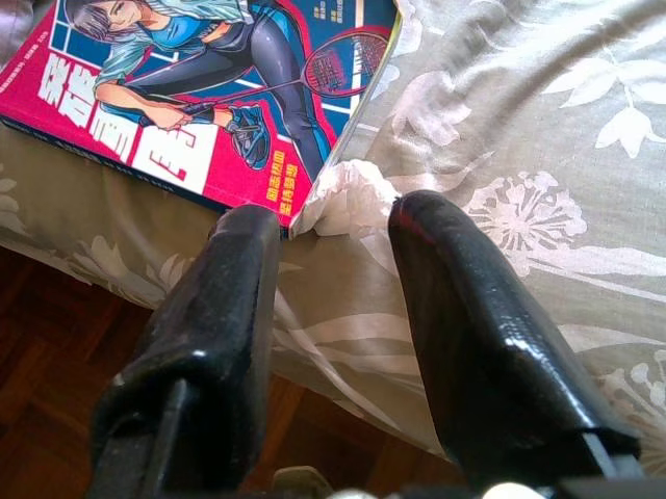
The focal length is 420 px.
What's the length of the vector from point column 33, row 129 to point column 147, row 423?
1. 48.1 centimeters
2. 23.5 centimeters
2
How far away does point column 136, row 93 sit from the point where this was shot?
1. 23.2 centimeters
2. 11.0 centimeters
1
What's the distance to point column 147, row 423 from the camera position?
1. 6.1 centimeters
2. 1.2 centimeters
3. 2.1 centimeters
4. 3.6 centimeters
1
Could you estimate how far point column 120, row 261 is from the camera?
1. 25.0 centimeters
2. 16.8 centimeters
1
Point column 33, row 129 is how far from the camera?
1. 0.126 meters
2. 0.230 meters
2
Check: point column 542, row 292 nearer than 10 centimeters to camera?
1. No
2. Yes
1
